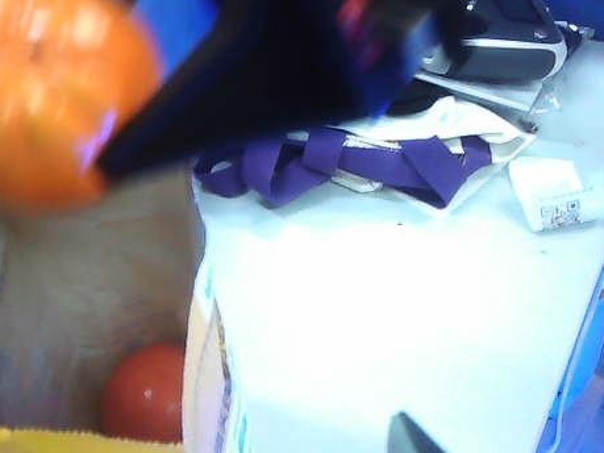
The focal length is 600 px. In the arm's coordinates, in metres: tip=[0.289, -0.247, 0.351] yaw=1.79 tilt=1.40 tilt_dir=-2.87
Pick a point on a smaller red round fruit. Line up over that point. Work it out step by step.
Smaller red round fruit: at (146, 390)
Going straight down, the gripper lands: below the image
Offset right in the image ≈ -0.094 m
Offset up in the image ≈ 0.149 m
Image right, in the arm's axes = (cos(yaw), sin(yaw)) = (cos(1.79), sin(1.79)) = (-0.217, 0.976)
Image up, in the arm's axes = (-sin(yaw), cos(yaw)) = (-0.976, -0.217)
Move = offset right × image right + offset up × image up = -0.094 × (-0.217, 0.976) + 0.149 × (-0.976, -0.217) = (-0.125, -0.124) m
New position = tip + move = (0.289, -0.247) + (-0.125, -0.124) = (0.164, -0.371) m
Length of the move = √((-0.125)² + (-0.124)²) = 0.176 m
Lined up to begin with (within 0.02 m)? 0.176 ≥ 0.02, so no
